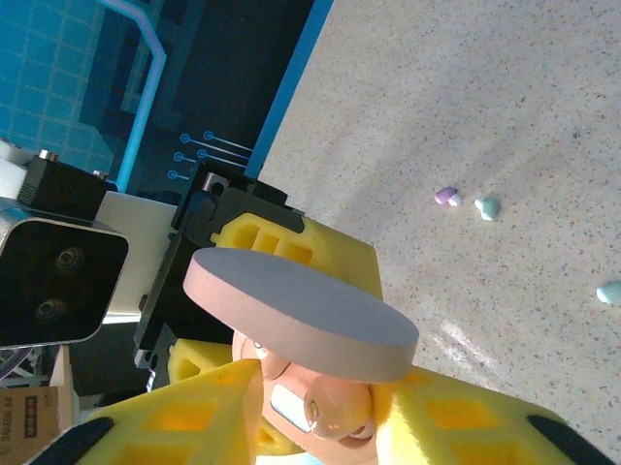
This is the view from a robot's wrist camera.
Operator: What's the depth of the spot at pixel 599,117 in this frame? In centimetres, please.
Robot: 31.4 centimetres.
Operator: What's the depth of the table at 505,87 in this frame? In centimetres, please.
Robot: 37.9 centimetres.
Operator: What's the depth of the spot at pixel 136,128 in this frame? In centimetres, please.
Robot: 64.3 centimetres.
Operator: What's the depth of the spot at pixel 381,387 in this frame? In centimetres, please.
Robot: 8.3 centimetres.
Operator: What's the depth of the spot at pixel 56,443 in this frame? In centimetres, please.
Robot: 5.7 centimetres.
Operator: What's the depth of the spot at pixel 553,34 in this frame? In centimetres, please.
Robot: 35.1 centimetres.
